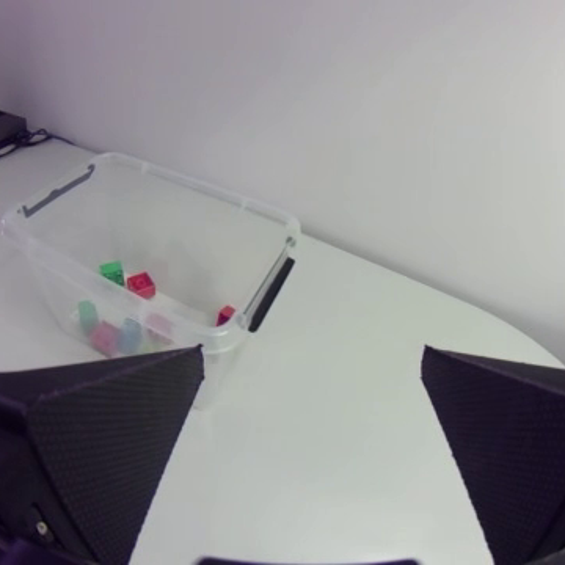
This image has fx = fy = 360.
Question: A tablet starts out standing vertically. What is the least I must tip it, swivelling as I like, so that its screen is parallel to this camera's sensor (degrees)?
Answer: roughly 42°

